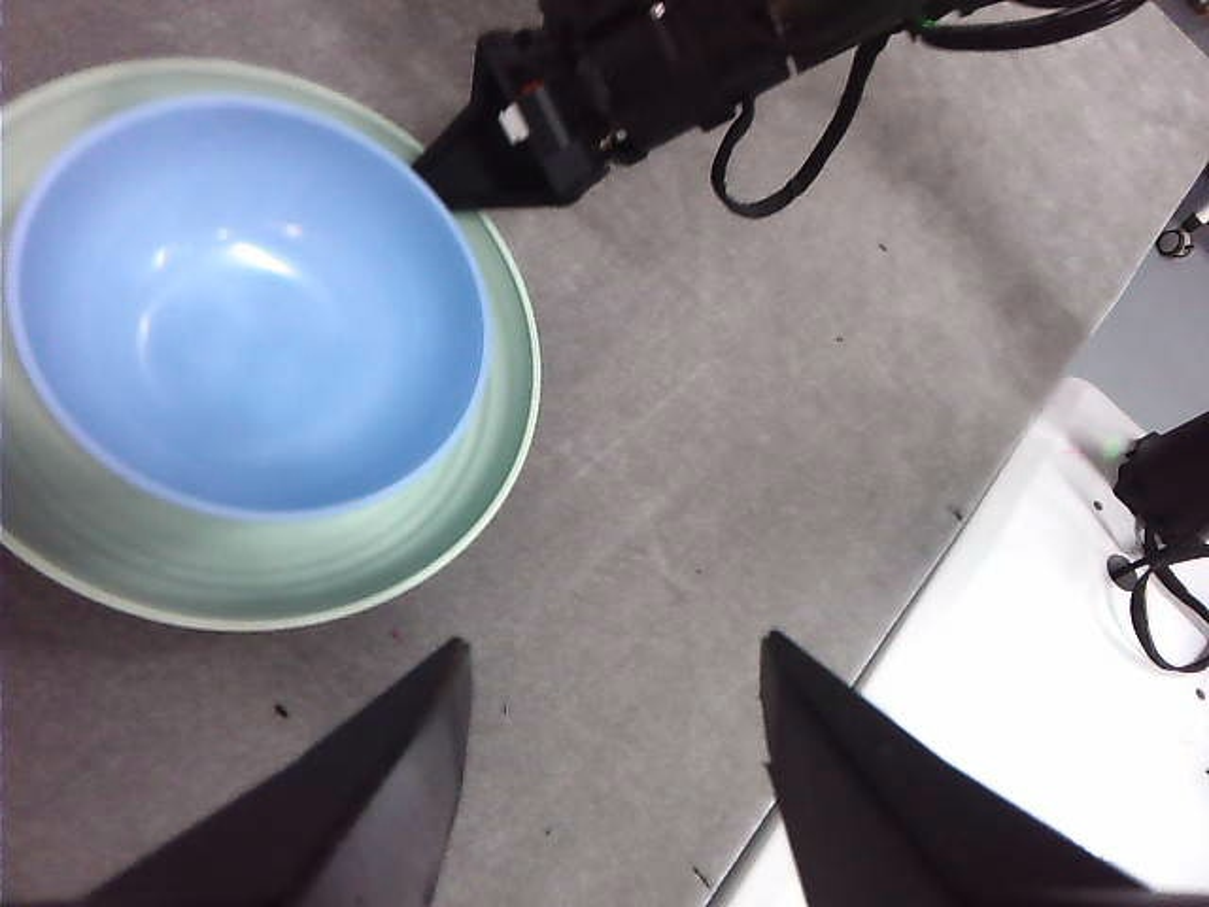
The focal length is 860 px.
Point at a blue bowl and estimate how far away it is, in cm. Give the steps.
Position in the image: (246, 301)
Edge pixels: (247, 99), (247, 516)
Span in the image = 516 - 99 = 417 px
Physical span ≈ 13.0 cm
Depth = focal length × physical span / span in the image = 860 × 13.0 / 417 = 26.8 cm
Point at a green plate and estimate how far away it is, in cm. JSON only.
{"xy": [153, 558], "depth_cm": 25.6}
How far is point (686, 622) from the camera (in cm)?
35.1
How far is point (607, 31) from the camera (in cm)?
29.1
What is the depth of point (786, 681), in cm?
10.5
